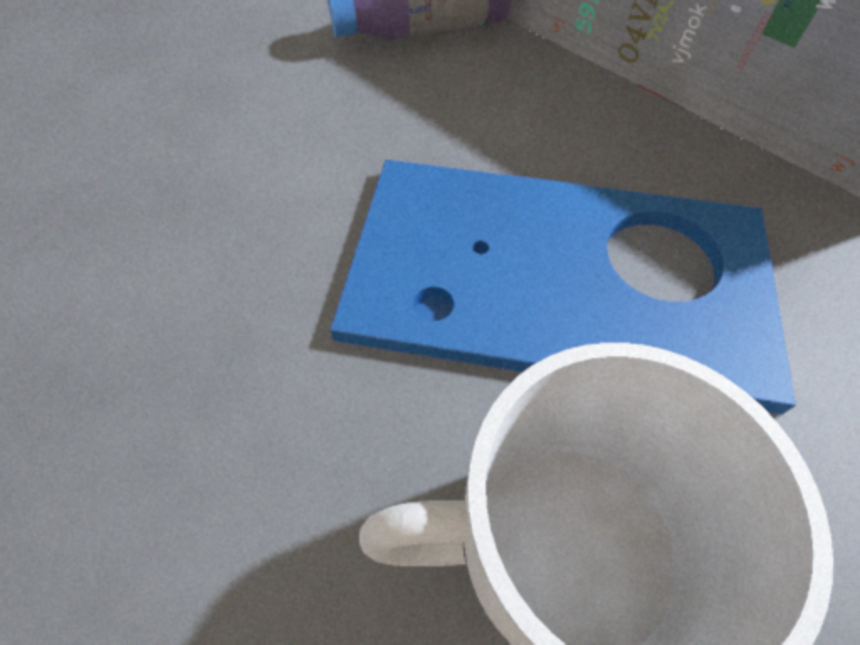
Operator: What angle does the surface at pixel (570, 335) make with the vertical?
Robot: approximately 90 deg
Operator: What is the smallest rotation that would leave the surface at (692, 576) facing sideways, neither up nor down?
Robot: approximately 5 deg
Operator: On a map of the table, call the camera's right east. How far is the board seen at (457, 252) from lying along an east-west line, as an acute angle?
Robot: approximately 10 deg
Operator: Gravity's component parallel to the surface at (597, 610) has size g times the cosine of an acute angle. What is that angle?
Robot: approximately 90 deg
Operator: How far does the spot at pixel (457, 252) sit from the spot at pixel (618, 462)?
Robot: approximately 11.4 cm
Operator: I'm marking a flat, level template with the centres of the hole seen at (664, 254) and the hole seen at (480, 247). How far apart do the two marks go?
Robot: approximately 8.5 cm
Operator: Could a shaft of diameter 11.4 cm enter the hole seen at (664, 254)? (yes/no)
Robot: no
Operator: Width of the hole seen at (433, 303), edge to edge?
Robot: approximately 1.8 cm
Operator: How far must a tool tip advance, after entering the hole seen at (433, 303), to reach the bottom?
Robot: approximately 0.8 cm
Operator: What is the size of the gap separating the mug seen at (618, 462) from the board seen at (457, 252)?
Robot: approximately 2.9 cm
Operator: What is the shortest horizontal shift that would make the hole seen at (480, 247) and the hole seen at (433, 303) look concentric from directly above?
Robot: approximately 3.8 cm
